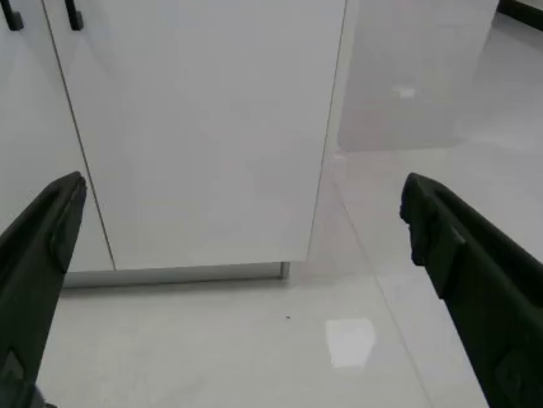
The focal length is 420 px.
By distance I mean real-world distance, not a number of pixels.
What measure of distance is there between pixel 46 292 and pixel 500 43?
2.095 meters

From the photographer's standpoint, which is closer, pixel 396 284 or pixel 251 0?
pixel 251 0

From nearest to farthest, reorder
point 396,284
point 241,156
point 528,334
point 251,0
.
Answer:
1. point 528,334
2. point 251,0
3. point 241,156
4. point 396,284

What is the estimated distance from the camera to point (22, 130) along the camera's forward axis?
58.4cm

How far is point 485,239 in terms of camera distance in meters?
0.097

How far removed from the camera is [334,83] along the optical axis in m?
0.611

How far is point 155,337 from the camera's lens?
0.789m

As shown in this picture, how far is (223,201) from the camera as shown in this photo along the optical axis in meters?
0.719

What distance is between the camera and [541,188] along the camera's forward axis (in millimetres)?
1151

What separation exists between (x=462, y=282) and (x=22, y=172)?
696 mm

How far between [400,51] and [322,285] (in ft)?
2.553

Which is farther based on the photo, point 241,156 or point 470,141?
point 470,141

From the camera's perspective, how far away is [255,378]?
2.423 feet

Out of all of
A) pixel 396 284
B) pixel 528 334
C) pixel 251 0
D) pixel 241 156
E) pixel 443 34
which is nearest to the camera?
pixel 528 334

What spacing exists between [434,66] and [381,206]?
53.9 centimetres

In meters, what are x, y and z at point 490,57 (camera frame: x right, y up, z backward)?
(0.839, 0.568, -1.719)

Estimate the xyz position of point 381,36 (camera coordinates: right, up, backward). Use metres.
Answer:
(0.312, 0.484, -1.240)

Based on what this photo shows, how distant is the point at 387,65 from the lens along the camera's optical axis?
1302 mm

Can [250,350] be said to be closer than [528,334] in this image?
No

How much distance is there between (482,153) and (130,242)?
1019 mm

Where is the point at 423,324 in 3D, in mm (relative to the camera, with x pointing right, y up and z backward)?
(281, -227, -830)

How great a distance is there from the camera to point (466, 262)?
0.095 m

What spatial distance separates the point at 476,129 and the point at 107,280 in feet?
3.799
